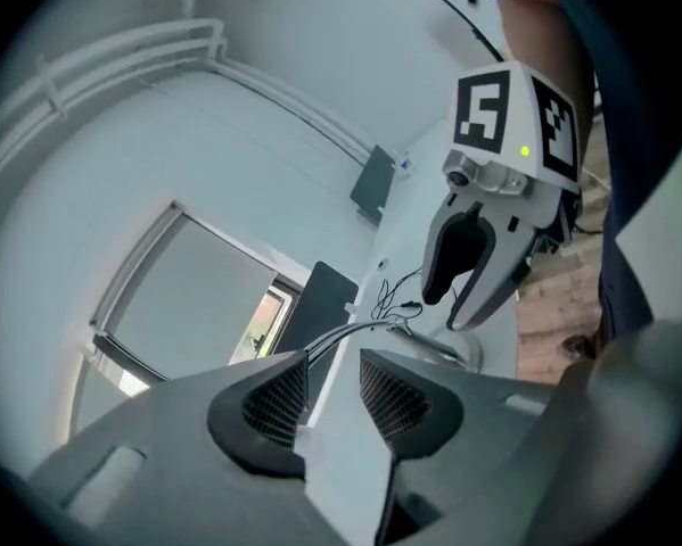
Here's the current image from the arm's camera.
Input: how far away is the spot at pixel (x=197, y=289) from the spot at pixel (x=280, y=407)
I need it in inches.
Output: 31.8 in.
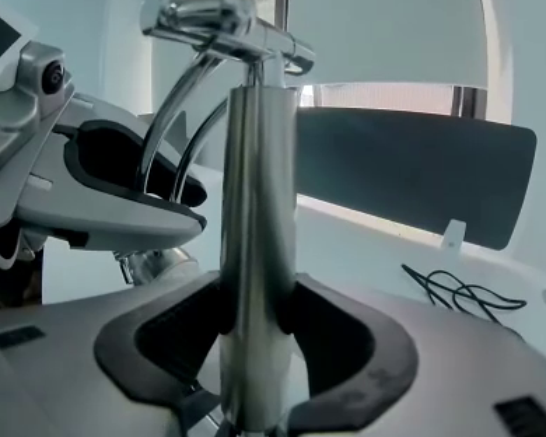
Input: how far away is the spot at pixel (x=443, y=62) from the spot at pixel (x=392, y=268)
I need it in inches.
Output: 22.5 in.
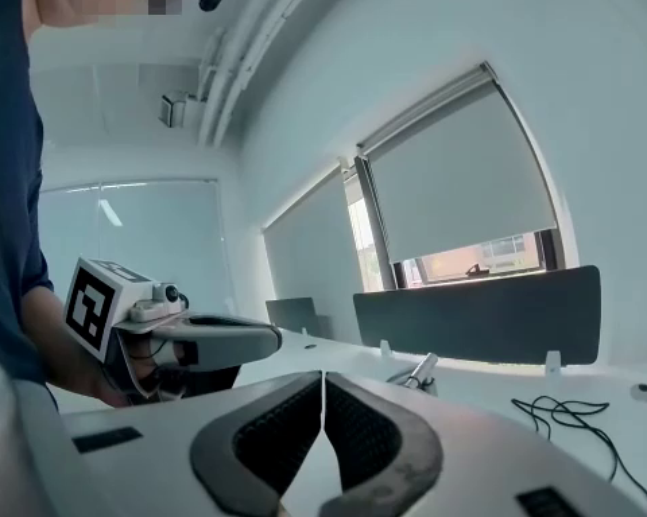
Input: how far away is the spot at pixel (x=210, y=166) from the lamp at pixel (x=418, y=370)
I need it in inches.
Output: 94.2 in.
